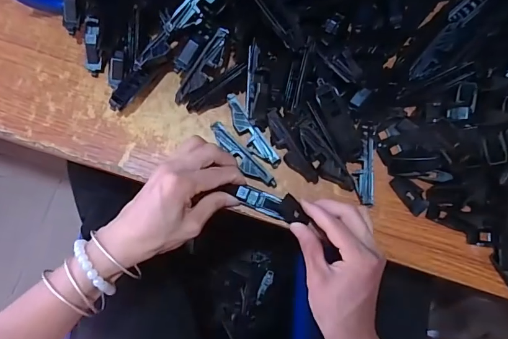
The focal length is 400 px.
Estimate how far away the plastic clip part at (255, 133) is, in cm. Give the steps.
Edges: (226, 96), (276, 167)
True size ≈ 8.4 cm
Apparent size = sqrt((276 - 226)^2 + (167 - 96)^2) = 87 px
Distance = focal length * true size / apparent size = 400 * 8.4 / 87 = 38.6 cm
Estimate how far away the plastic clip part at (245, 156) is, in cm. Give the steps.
Edges: (212, 124), (275, 187)
True size ≈ 8.6 cm
Apparent size = sqrt((275 - 212)^2 + (187 - 124)^2) = 89 px
Distance = focal length * true size / apparent size = 400 * 8.6 / 89 = 38.7 cm
